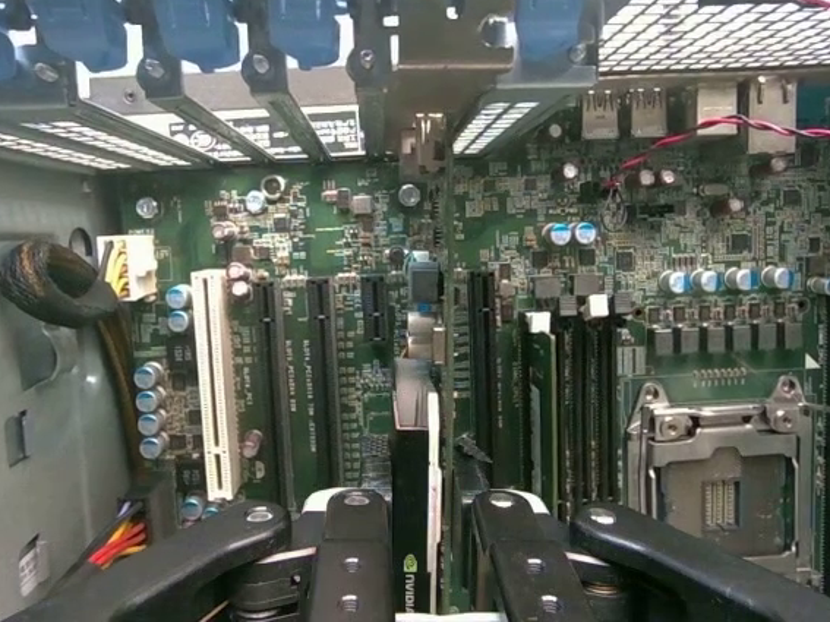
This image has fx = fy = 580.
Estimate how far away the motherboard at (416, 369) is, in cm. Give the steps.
Physical size ~ 27.2 cm
Edge pixels: (138, 387), (828, 344)
Size in pixels = sqrt((828 - 138)**2 + (387 - 344)**2) = 691 px
Distance = focal length * physical size / size in pixels = 580 * 27.2 / 691 = 22.8 cm
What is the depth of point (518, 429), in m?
0.23
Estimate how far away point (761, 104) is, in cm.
19.2
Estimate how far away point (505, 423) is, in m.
0.23
